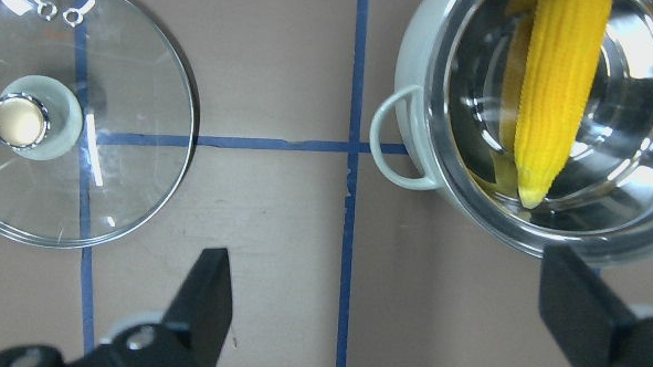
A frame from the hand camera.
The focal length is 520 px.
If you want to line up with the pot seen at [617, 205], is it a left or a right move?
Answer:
I'm going with right.
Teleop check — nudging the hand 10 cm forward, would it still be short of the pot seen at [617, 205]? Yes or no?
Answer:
Yes.
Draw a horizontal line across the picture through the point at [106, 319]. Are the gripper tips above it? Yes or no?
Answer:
Yes.
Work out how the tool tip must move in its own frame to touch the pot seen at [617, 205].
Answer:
Go 18.8 cm to the right, 6.1 cm down and 23.0 cm forward.
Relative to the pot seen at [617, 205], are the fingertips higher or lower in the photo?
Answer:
The fingertips are lower in the photo.
